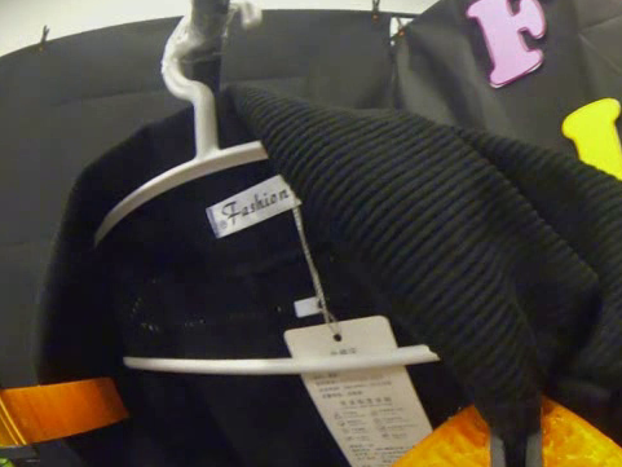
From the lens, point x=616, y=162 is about 0.631 m away.
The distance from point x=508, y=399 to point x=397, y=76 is 1.171 m.
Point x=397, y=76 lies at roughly 1.112 m from the camera.
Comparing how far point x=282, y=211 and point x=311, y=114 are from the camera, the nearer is point x=311, y=114.
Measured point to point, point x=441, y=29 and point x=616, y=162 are 0.648 m apart.
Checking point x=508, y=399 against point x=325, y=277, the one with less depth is point x=508, y=399.
